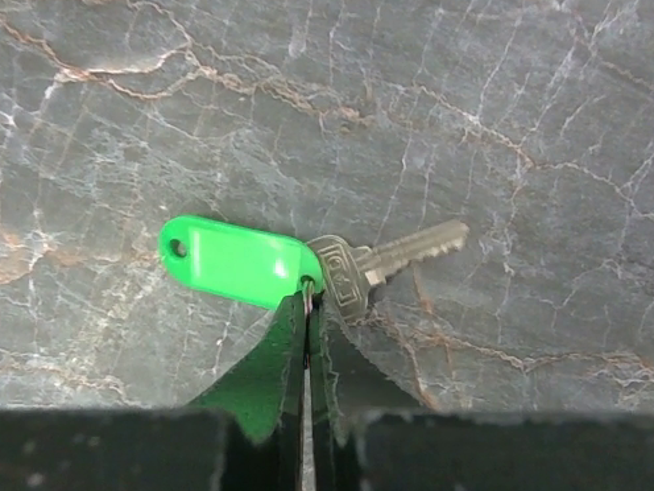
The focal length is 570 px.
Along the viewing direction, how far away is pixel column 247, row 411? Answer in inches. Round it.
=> About 3 inches
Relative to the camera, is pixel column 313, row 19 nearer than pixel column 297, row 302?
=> No
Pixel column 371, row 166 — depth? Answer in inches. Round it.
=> About 6 inches
